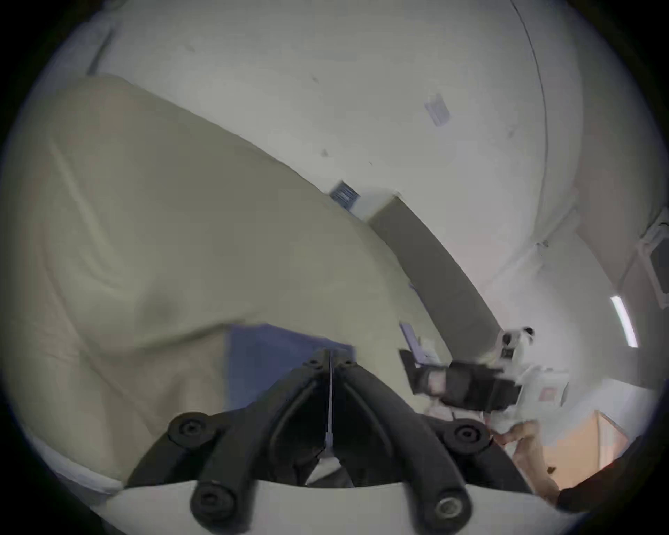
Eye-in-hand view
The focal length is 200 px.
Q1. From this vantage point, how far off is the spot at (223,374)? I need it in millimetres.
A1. Somewhere near 182 millimetres.

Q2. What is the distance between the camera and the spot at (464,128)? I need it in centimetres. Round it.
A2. 104 centimetres, roughly.

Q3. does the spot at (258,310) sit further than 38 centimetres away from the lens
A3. No.

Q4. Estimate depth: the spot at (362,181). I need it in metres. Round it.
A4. About 1.24 metres.

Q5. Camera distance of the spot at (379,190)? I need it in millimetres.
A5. 1330 millimetres from the camera.

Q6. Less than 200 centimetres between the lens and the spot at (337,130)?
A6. Yes.

